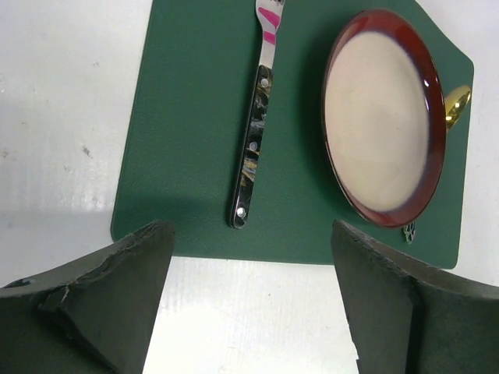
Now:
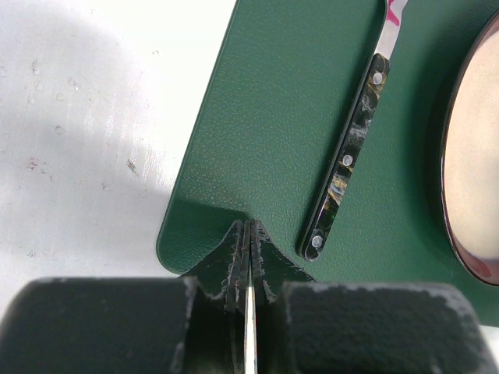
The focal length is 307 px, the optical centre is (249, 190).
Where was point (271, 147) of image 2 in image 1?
[192, 144]
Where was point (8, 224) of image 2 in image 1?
out of view
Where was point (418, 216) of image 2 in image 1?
[322, 185]
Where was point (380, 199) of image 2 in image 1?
[288, 174]
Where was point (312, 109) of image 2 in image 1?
[219, 112]
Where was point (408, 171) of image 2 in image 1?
[306, 150]
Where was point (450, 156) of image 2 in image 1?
[335, 134]
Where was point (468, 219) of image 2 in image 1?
[362, 181]
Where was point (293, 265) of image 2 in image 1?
on the gripper
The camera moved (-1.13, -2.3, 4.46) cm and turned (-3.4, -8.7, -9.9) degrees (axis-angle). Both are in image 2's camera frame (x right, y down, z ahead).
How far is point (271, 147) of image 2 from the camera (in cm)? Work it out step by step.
In image 1: (192, 144)
Lens distortion: small
With the camera's turn undone = (192, 144) rotated by (3.4, 8.7, 9.9) degrees = (249, 121)
Shift in y = 121 - 147 = -26 px
Pixels from centre = 121 - 190 = -69 px
Depth = (focal length · move down - pixels from centre · move ahead) / shift = (307 · (-2.3) - (-69) · 4.46) / (-26) = (-706.1 - (-307.74)) / (-26) = -398.36 / (-26) = 15.3 cm
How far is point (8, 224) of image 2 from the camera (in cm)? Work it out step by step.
In image 1: out of view, so can't triangulate
Depth by eye ≈ 11.2 cm
